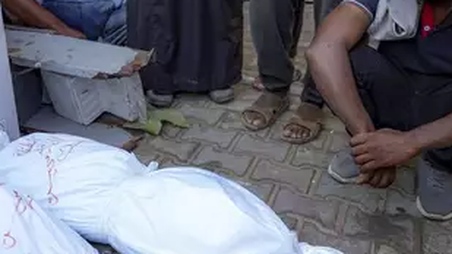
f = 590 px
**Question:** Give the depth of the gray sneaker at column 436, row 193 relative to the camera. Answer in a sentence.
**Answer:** The distance between the camera and the gray sneaker at column 436, row 193 comes out to 150 cm.

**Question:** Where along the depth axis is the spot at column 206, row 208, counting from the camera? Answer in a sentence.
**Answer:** The spot at column 206, row 208 is at a depth of 119 cm.

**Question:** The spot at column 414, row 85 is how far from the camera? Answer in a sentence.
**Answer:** Seen from the camera, the spot at column 414, row 85 lies at a depth of 156 cm.

